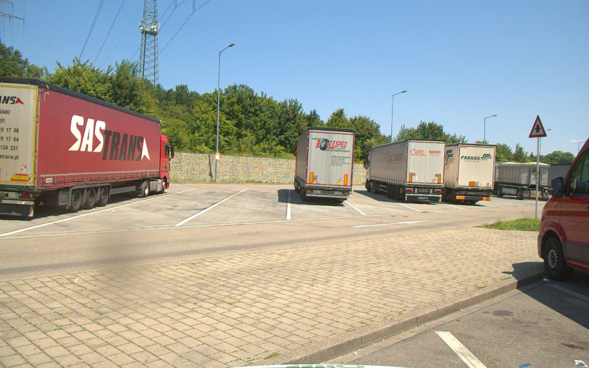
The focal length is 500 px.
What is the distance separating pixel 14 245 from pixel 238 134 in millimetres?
45585

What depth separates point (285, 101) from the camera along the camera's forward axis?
6132 centimetres

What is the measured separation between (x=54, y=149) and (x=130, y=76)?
32794 mm

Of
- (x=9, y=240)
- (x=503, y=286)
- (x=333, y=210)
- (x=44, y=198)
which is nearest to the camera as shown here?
(x=503, y=286)

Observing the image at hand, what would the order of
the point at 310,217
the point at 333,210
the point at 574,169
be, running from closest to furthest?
1. the point at 574,169
2. the point at 310,217
3. the point at 333,210

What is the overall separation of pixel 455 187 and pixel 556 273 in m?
26.2

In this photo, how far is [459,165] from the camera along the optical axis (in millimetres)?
33119

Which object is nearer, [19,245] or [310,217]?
[19,245]

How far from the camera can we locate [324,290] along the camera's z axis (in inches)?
252

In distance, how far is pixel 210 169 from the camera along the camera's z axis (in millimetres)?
48184

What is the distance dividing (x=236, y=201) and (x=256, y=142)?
30.8m

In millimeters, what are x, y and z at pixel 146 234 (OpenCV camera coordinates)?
(-4069, 1346, 13186)

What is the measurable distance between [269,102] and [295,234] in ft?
155

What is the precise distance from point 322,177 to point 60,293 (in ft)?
70.7

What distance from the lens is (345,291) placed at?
6.39 meters

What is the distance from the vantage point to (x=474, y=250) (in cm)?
1039

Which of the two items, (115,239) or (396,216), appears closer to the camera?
(115,239)

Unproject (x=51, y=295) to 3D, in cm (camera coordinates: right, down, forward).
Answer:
(-285, 126, 568)

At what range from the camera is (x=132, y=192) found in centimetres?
2532

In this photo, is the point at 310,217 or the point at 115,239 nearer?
the point at 115,239

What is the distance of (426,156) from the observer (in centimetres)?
3209

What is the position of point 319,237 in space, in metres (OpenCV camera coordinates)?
(0.51, 1.39, 12.71)

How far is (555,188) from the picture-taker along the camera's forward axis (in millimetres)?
7679
